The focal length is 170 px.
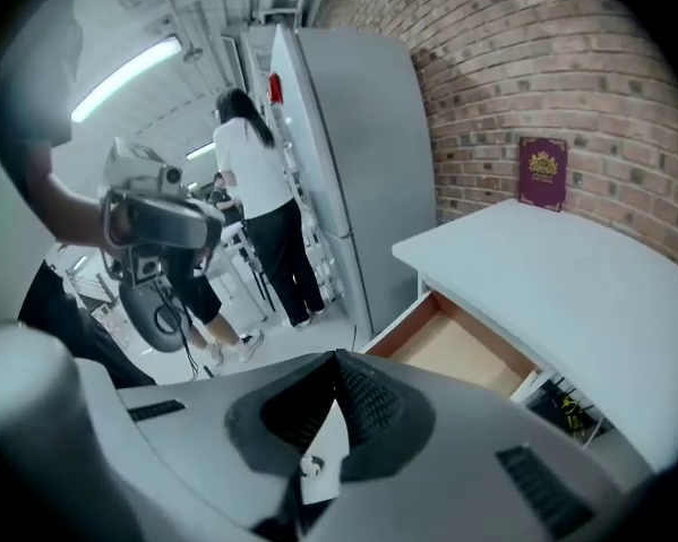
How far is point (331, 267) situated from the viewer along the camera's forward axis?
1.090m

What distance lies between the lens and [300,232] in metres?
1.042

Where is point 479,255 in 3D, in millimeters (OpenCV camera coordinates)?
(262, -28, 267)

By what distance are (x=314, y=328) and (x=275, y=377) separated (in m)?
1.257

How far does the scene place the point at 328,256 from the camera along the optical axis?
101.4cm

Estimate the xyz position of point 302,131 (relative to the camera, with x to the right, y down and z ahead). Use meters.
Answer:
(-0.135, -0.516, 0.519)

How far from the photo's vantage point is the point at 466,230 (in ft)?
1.127

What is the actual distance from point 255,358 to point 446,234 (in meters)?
1.392

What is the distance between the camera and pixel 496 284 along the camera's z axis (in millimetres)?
205

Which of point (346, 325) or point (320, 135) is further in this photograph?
point (346, 325)

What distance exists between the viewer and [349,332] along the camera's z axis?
1174 mm

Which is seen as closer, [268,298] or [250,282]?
[268,298]

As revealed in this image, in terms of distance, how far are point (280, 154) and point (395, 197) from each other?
2.230 ft

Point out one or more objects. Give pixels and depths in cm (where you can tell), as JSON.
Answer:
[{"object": "grey fridge", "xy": [361, 165], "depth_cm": 56.0}, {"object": "drawer", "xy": [457, 346], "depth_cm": 35.6}, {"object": "person", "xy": [248, 156], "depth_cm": 67.4}, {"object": "maroon book", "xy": [542, 173]}]

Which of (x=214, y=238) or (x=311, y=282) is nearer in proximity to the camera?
(x=214, y=238)

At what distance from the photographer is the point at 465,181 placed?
60.8 centimetres

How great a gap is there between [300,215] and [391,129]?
67.1 centimetres

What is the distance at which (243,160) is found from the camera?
2.204 feet
